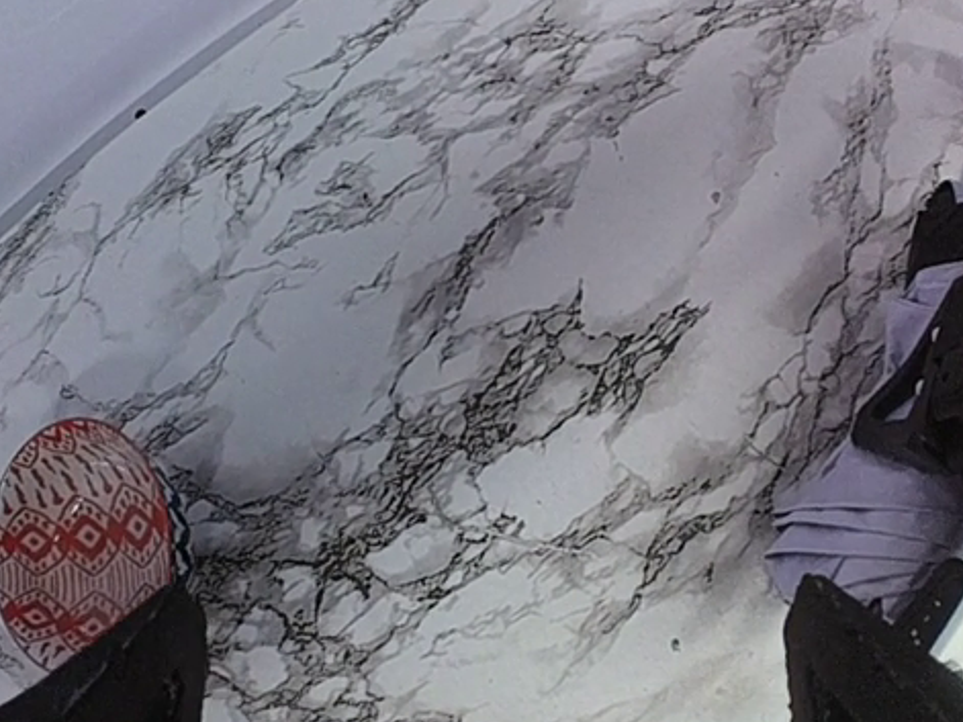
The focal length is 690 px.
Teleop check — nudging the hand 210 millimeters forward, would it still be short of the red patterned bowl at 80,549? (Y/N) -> N
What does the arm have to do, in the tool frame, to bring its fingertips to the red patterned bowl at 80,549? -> left by 206 millimeters, then down by 159 millimeters, then forward by 140 millimeters
